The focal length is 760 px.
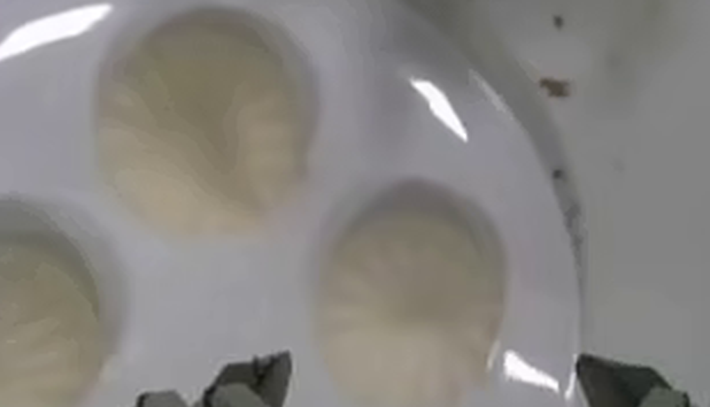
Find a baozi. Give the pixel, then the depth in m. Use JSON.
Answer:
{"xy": [410, 295], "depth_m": 0.324}

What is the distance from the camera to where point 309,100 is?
314 millimetres

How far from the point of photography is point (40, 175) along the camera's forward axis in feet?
0.99

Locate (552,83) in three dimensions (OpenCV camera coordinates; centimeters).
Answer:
(8.8, -5.3, 33.4)

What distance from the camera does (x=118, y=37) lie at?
0.30 m

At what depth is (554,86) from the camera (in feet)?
1.09

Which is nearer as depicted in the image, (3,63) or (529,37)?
(3,63)

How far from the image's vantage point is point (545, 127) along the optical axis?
1.095 ft

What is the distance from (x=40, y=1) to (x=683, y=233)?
0.29m

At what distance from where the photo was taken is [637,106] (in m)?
0.34

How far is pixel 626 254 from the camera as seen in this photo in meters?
0.34

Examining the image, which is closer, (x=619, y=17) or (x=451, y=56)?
(x=451, y=56)

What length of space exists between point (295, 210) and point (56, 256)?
93 millimetres

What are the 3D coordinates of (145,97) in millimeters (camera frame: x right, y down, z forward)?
(-74, -37, 274)

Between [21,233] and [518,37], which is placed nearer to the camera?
[21,233]

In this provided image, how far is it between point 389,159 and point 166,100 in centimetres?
9.4

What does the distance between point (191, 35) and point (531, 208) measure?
6.09 inches

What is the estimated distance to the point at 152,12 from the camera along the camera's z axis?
11.72 inches
